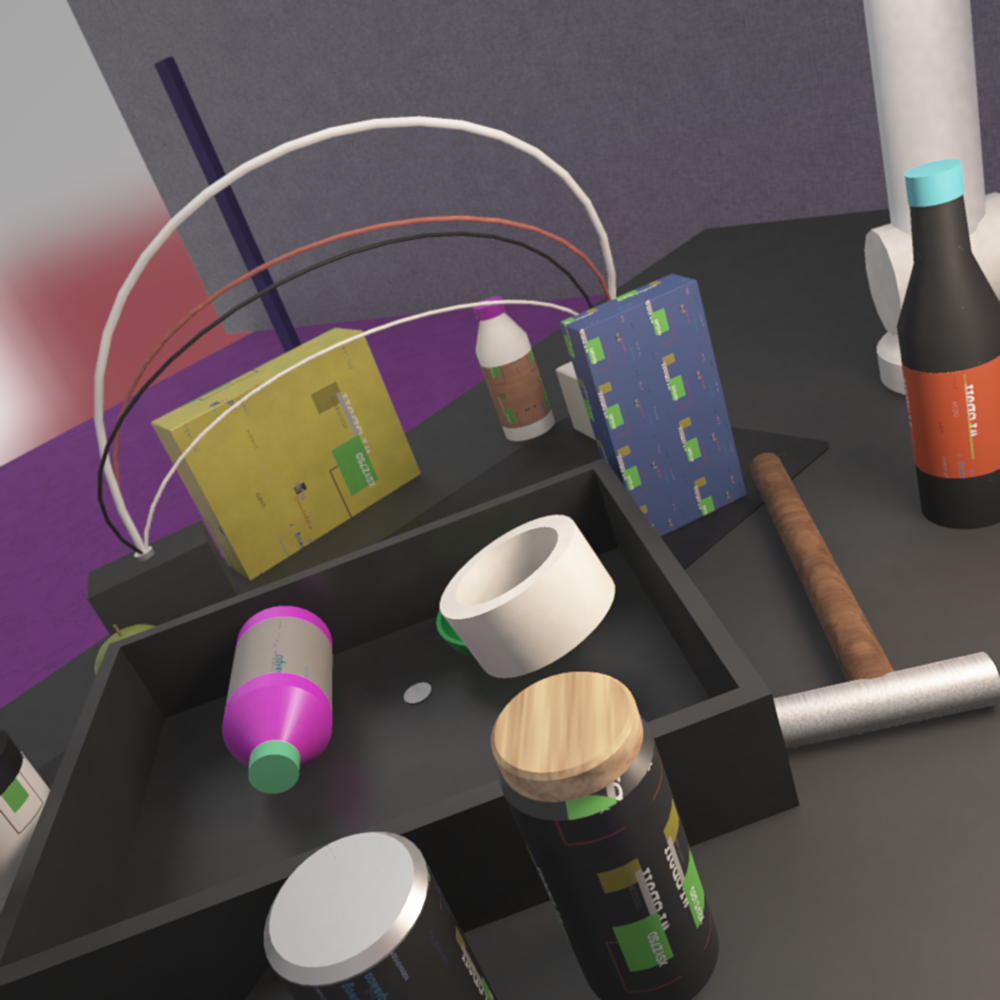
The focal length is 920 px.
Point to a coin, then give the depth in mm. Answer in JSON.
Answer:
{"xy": [418, 693], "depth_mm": 638}

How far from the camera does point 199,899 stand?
43.5 cm

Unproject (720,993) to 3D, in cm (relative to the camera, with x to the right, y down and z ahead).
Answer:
(9.4, 21.1, 39.6)

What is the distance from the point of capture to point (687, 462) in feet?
2.311

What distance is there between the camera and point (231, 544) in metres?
0.873

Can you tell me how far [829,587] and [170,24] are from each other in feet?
15.909

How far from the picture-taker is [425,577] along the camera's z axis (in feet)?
2.312

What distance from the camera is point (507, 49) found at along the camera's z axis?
3.449 m

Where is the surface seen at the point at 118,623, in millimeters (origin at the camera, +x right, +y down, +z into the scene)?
(-322, 104, 779)

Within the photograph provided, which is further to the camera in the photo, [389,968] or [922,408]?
[922,408]

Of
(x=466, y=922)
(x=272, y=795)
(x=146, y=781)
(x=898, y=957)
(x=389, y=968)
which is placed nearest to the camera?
(x=389, y=968)

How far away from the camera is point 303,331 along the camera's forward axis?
16.360 feet

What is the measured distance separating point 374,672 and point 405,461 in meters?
0.332

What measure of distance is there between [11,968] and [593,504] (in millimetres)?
458

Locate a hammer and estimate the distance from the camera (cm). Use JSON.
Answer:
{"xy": [856, 643], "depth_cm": 51.3}

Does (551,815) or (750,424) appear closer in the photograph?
(551,815)

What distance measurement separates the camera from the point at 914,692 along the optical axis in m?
0.472

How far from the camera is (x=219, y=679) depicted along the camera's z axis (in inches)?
28.04

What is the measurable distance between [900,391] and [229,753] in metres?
0.615
